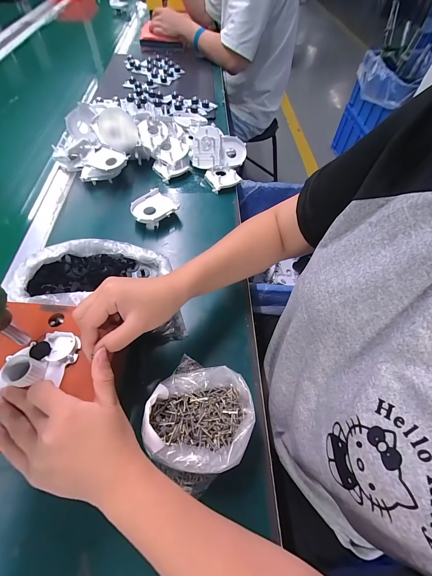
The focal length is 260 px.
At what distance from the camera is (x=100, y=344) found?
24.7 cm

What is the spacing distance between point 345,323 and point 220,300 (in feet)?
0.636

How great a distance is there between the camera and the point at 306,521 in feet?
1.370

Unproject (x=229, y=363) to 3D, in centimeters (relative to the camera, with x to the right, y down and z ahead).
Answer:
(1.9, 10.3, 35.2)

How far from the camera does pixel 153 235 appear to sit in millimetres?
494

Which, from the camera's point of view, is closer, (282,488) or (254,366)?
(254,366)

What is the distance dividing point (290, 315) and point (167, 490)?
0.690 feet

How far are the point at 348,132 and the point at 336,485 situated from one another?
5.879 feet

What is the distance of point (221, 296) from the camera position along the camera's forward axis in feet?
1.317

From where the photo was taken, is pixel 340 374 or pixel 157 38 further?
pixel 157 38

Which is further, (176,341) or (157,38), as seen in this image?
(157,38)

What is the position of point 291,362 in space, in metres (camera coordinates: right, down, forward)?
(0.092, 0.090, 0.315)

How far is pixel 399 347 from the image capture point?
0.197 m

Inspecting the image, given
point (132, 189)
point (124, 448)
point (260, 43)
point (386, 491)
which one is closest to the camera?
point (386, 491)

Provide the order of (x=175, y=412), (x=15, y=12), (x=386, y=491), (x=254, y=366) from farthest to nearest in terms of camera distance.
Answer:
1. (x=15, y=12)
2. (x=254, y=366)
3. (x=175, y=412)
4. (x=386, y=491)

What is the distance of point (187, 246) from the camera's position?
460mm

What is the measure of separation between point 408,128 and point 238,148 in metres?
0.422

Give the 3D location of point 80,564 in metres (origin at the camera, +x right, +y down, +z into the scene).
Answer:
(-0.129, 0.264, 0.246)

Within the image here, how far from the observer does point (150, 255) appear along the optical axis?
0.428 meters

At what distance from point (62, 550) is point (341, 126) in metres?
2.007

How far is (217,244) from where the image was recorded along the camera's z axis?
0.348m

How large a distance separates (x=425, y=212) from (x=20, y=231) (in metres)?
0.696

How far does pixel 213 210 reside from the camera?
519 millimetres
